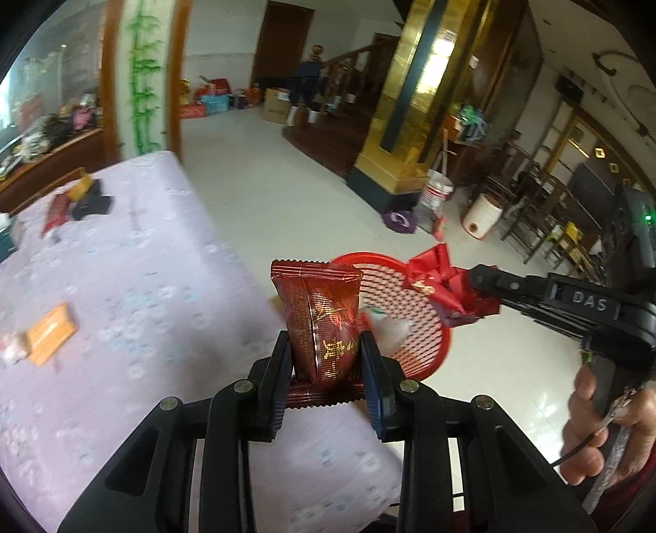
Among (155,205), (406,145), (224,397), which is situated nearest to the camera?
(224,397)

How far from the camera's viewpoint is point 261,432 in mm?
64

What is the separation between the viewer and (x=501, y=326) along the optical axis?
4.843ft

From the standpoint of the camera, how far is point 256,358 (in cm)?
26.2

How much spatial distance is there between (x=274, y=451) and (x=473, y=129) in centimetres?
245.0

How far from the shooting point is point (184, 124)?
2.625 metres

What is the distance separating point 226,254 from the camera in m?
0.357

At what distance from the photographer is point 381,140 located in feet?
5.595

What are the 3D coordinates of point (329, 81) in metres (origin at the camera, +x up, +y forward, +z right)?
(2.267, 2.360, 0.034)

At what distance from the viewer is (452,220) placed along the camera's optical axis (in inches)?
89.51

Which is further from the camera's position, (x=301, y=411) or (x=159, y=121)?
(x=159, y=121)

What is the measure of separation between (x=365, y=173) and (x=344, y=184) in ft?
0.909

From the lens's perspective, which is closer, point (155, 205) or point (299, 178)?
point (155, 205)

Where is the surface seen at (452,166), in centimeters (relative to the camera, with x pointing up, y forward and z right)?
(101.6, 203.9, 120.1)

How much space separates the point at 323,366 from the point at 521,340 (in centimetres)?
204.8

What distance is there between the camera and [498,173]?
2244mm

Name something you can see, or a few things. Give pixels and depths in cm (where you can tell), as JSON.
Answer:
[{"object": "red mesh basket", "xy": [410, 312]}, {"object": "upright dark red snack packet", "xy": [324, 312], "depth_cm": 10.7}, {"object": "lilac flowered table", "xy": [144, 312], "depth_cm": 26.5}, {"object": "gold pillar", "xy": [414, 123], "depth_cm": 143.5}, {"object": "orange box", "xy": [51, 334]}]

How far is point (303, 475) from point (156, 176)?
0.628 metres
